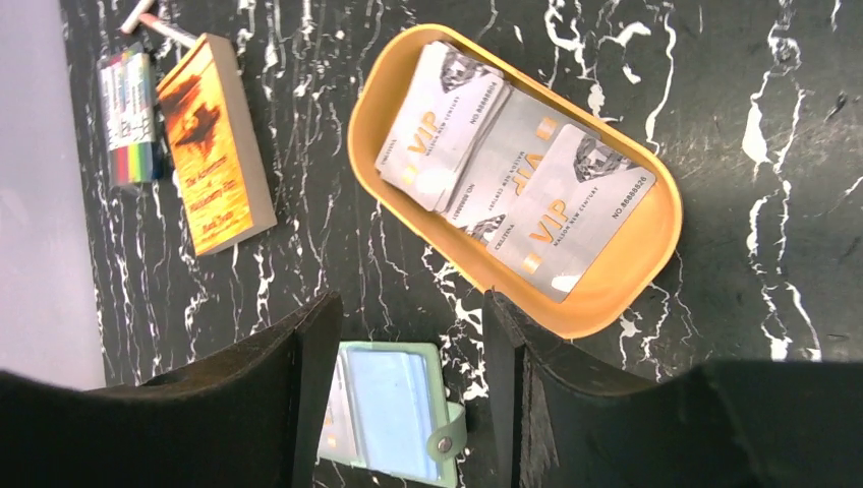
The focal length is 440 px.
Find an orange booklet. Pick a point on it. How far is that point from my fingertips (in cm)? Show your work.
Where the fingertips would meet: at (408, 300), depth ≈ 14.9 cm
Orange booklet: at (202, 97), depth ≈ 39.3 cm
Forward = object depth − fingertip depth = 39.3 − 14.9 = 24.4 cm
Right of the fingertips ≈ -19.9 cm
Down from the fingertips ≈ -15.4 cm
Straight-line distance = √(forward² + right² + down²) = √(24.4² + (-19.9)² + (-15.4)²) = 35.1 cm
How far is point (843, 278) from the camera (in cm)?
18.8
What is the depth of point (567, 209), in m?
0.240
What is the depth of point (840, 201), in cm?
18.6
